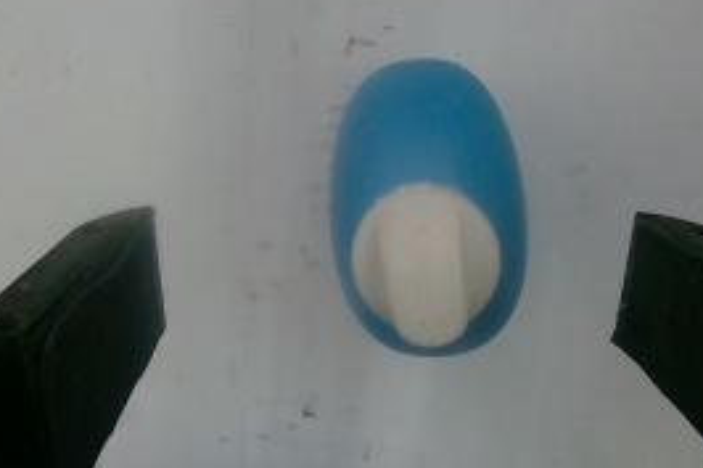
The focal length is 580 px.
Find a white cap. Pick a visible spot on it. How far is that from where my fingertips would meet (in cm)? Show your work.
Where the fingertips would meet: pixel (379, 236), depth ≈ 11.4 cm
White cap: pixel (426, 257), depth ≈ 12.1 cm
Forward = object depth - fingertip depth = 12.1 - 11.4 = 0.7 cm
Right of the fingertips ≈ 1.1 cm
Down from the fingertips ≈ 0.5 cm
Total distance = sqrt(forward^2 + right^2 + down^2) = sqrt(0.7^2 + 1.1^2 + 0.5^2) = 1.4 cm
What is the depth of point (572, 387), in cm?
31.1
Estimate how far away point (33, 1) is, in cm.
34.0
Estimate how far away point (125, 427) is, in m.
0.363
